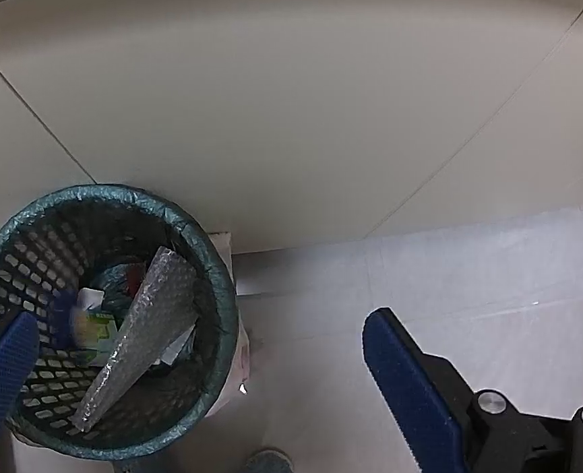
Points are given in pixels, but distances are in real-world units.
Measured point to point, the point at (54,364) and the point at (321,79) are 0.46m apart.
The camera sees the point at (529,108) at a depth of 0.33m.
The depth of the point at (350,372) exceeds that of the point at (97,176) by 0.51m.
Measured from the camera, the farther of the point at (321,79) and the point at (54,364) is the point at (54,364).
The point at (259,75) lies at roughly 0.25m from the camera.
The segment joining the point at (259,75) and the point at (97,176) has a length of 0.21m.
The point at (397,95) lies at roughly 0.29m from the camera.
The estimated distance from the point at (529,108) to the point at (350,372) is 0.68m.
